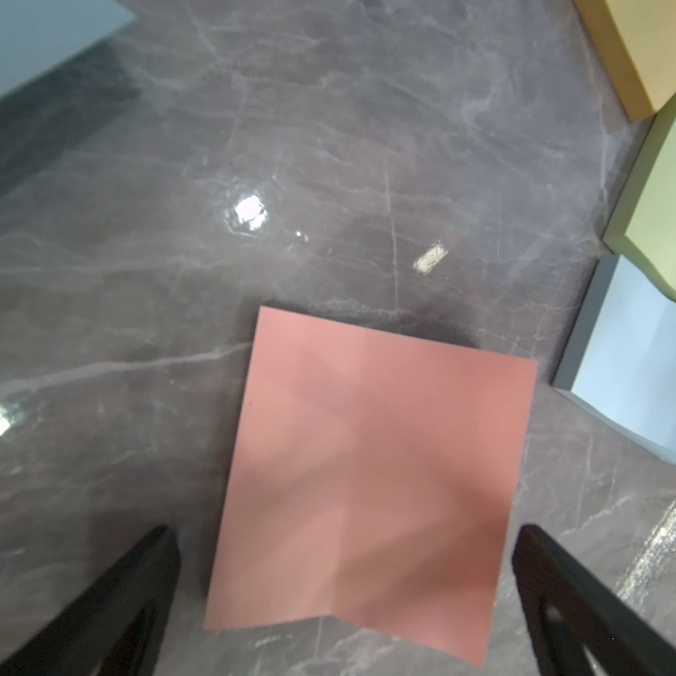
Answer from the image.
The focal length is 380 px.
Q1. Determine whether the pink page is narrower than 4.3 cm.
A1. No

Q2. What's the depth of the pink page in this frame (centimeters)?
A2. Approx. 9.9 cm

